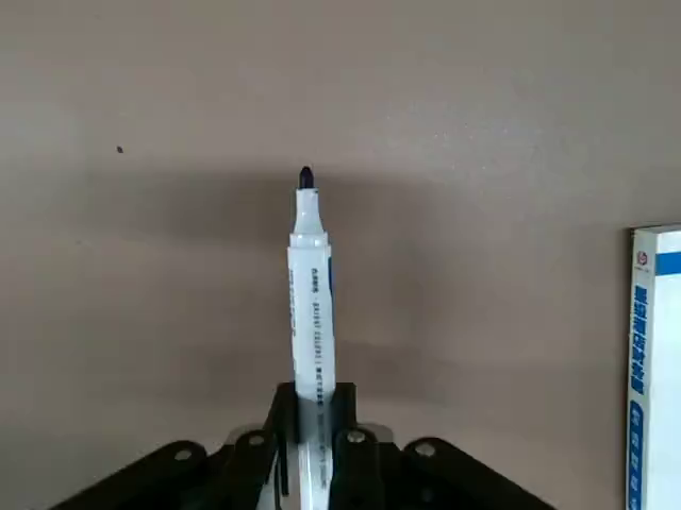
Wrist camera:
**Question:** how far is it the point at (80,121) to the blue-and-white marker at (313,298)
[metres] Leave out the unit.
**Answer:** 0.145

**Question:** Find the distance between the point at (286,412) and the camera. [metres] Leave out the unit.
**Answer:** 0.127

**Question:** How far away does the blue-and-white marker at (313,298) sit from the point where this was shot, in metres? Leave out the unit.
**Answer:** 0.134

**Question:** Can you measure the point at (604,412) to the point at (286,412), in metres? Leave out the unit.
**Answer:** 0.156

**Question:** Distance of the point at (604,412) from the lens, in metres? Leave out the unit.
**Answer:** 0.191

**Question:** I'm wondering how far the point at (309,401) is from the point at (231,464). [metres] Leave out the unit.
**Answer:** 0.043

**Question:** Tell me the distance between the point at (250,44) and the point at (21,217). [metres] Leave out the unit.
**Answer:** 0.139

